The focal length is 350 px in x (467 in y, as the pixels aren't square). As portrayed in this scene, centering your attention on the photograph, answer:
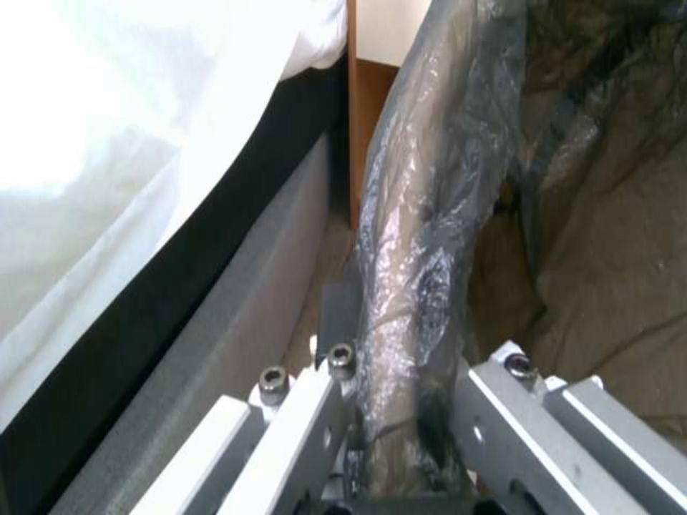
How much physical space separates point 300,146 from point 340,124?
144 millimetres

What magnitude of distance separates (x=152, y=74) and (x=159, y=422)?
285 mm

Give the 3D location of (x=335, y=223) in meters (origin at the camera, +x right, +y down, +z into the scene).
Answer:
(-0.012, -0.060, 0.758)

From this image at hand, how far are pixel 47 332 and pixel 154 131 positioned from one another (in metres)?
0.103

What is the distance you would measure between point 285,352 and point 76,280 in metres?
0.412

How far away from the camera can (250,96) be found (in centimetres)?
23.3

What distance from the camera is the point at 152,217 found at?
8.46 inches

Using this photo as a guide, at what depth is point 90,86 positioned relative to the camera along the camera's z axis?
0.163 metres

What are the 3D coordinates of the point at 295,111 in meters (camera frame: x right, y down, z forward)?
(-0.064, -0.155, 0.488)

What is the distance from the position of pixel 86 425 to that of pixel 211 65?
11.41 inches

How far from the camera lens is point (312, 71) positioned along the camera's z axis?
495mm

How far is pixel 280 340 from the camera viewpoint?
558 mm

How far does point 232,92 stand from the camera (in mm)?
223

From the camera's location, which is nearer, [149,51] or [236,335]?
[149,51]

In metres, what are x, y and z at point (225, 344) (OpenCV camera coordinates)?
(-0.135, 0.073, 0.409)

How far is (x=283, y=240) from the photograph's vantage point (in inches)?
19.76

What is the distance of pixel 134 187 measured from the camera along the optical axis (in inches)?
7.83

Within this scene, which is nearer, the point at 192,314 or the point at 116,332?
the point at 116,332

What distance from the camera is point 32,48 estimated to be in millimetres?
147

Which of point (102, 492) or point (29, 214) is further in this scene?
point (102, 492)

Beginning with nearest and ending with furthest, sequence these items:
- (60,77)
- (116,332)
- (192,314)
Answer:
(60,77), (116,332), (192,314)

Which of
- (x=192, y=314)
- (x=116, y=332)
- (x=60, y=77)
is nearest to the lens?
(x=60, y=77)

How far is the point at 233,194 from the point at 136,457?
232 mm
